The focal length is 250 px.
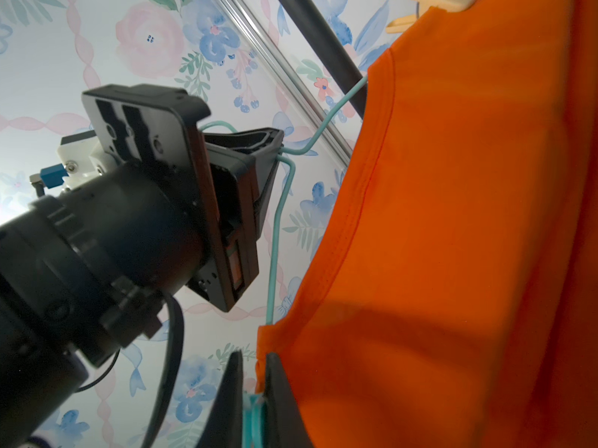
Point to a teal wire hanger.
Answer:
(276, 232)

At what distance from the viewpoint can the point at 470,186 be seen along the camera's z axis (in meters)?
0.113

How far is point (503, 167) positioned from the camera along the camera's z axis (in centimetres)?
11.1

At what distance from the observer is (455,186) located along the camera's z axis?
11.6cm

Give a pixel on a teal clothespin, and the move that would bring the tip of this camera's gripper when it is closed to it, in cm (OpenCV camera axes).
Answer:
(252, 418), offset (0.0, 0.5, -1.8)

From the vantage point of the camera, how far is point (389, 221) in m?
0.126

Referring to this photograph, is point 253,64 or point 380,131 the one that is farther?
point 253,64

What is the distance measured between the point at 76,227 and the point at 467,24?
0.199 metres

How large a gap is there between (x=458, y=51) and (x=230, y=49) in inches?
23.31

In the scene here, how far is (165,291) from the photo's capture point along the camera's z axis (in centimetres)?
8.8

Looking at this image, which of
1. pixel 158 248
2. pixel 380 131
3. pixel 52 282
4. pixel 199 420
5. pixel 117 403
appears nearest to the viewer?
pixel 52 282

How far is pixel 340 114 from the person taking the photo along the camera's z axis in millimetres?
651

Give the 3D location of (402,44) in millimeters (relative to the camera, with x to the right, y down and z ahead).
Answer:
(58, -96, 155)

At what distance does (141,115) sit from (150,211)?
3.1cm

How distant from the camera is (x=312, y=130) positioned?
697 millimetres

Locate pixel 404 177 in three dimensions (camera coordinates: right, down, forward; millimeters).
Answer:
(49, -21, 130)

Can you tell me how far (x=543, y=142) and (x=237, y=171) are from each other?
116 millimetres

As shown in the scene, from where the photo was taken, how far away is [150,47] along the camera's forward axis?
19.43 inches
